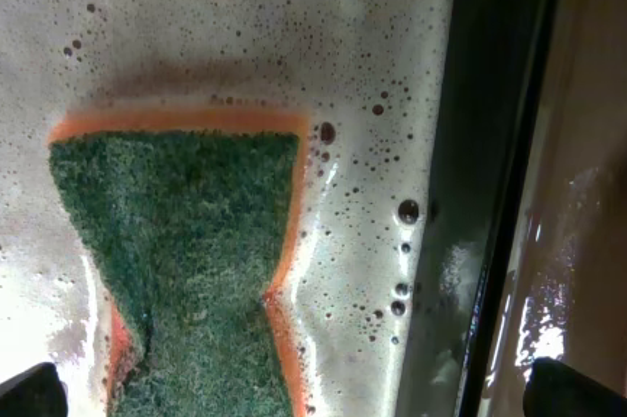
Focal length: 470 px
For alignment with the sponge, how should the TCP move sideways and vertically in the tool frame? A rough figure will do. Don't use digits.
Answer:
two centimetres to the left, four centimetres up
